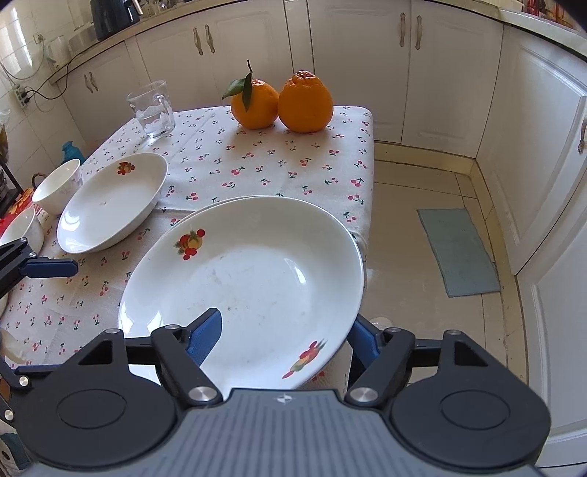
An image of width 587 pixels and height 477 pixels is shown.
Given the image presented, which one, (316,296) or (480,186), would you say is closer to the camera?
(316,296)

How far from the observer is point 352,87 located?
94.1 cm

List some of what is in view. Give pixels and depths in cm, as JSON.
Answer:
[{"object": "grey mat", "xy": [459, 250], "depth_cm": 84.1}, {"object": "top plate", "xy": [257, 279], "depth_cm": 20.1}]

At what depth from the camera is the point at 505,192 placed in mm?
721

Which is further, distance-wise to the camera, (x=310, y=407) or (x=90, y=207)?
(x=90, y=207)

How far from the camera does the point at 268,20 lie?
0.774 meters

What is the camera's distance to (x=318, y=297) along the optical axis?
179 millimetres

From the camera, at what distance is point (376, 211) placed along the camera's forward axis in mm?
1001

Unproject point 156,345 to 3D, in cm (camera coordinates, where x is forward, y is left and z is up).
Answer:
(7.9, 4.2, -3.1)

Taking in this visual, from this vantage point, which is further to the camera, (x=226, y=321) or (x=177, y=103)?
(x=177, y=103)

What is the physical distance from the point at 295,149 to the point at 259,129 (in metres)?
0.092

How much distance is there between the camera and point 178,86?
3.584 ft

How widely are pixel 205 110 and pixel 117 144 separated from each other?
0.675 feet

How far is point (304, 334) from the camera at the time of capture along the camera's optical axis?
16.7 centimetres

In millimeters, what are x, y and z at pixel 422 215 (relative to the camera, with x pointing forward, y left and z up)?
(954, -533, 142)

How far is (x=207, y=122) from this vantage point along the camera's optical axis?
447 millimetres

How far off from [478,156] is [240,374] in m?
1.310

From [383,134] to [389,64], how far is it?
33.1cm
